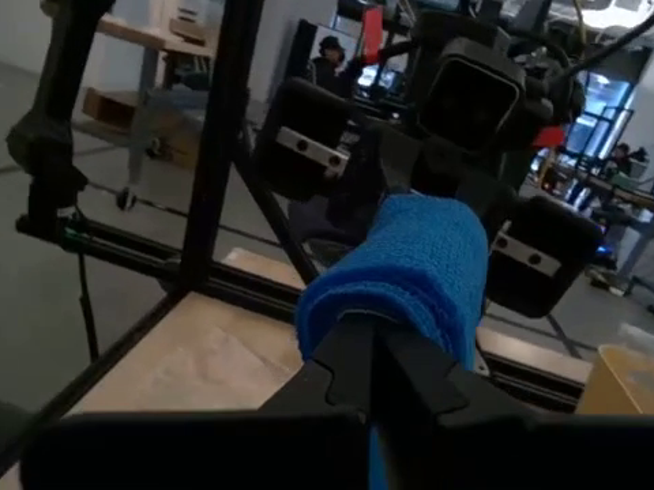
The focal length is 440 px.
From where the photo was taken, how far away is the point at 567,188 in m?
4.485

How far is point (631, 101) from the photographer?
461.4 centimetres

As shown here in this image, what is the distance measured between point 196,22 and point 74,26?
2628 millimetres

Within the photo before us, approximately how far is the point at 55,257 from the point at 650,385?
2127 mm

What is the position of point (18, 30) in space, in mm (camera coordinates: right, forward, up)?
(-3039, 4290, 2109)

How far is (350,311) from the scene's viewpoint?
0.098 m

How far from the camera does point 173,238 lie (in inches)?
94.44

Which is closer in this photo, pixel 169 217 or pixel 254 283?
pixel 254 283

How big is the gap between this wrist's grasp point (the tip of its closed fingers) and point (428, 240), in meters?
0.029

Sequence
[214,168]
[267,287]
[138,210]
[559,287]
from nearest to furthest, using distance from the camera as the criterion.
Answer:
[559,287] → [214,168] → [267,287] → [138,210]

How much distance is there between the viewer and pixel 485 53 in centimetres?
24.0

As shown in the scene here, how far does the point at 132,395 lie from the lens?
0.441 metres

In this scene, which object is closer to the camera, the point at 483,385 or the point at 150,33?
the point at 483,385

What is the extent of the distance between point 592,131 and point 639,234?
139.3 centimetres

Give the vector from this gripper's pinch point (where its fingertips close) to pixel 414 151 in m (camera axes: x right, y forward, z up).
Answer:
(0.034, 0.113, 0.066)

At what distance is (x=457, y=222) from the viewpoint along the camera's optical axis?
0.142 m

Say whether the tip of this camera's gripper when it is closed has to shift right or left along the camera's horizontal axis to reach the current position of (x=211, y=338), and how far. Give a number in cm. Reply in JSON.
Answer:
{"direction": "left", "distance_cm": 15.6}

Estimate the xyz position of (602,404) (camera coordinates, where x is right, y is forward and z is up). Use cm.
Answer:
(32.8, 51.9, -19.1)

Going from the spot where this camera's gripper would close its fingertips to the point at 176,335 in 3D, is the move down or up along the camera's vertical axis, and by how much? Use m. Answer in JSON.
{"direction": "down", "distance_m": 0.093}

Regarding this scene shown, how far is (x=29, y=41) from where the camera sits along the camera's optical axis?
14.166 ft

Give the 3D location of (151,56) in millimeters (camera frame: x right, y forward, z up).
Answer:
(-966, 2416, 1039)

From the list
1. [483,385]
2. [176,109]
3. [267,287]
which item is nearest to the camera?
[483,385]

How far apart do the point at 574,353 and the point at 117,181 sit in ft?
9.789

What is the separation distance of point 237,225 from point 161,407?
237.6cm

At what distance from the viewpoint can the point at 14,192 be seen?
238.7 cm

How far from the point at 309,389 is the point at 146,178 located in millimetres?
3318
